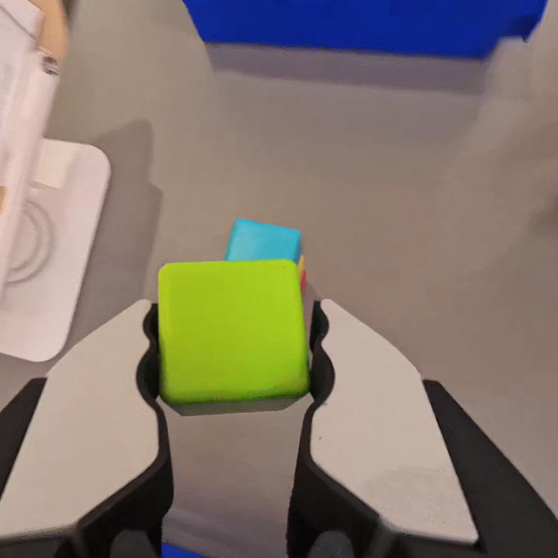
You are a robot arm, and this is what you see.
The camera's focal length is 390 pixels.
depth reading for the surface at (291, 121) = 15.4 in.
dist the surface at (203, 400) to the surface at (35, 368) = 13.6 in.
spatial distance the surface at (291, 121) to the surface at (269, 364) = 13.2 in.
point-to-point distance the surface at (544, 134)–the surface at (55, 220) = 17.7 in.
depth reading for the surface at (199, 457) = 12.7 in.
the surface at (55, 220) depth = 15.1 in.
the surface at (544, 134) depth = 14.6 in.
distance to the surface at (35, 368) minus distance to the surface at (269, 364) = 9.9 in.
